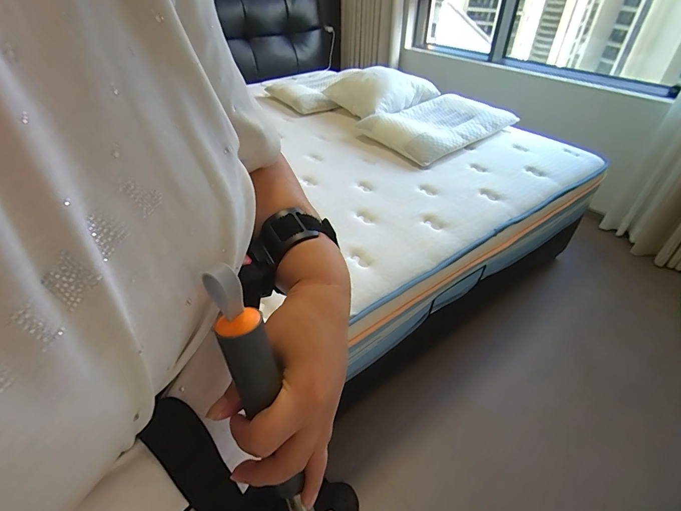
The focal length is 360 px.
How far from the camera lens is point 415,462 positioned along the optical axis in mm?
1274

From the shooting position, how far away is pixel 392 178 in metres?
1.327

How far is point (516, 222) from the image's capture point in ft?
3.649

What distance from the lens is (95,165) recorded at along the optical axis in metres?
0.153

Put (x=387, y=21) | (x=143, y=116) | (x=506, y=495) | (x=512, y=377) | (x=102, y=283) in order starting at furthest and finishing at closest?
(x=387, y=21) > (x=512, y=377) > (x=506, y=495) > (x=143, y=116) > (x=102, y=283)

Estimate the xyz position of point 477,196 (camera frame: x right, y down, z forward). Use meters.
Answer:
(0.459, -0.197, 1.197)

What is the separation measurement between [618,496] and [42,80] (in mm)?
1594

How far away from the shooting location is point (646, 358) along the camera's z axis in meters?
1.471

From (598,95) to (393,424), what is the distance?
6.630ft

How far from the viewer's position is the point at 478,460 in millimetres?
1261

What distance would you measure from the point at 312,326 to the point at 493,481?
52.31 inches

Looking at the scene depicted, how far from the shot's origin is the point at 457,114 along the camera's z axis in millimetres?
1676

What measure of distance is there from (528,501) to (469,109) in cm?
154.9

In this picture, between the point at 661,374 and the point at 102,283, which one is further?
the point at 661,374

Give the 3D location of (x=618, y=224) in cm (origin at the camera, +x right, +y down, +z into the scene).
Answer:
(153.4, -17.0, 196.9)

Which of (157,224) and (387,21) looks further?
(387,21)

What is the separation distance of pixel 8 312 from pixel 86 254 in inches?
1.23

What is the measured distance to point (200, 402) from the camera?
0.246 m

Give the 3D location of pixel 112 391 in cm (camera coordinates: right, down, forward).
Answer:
(-9.7, 5.8, 15.3)

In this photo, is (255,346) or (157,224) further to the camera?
(255,346)

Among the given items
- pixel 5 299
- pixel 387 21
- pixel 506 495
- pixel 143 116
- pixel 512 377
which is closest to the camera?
pixel 5 299

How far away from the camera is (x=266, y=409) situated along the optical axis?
0.208m

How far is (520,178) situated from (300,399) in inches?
53.14
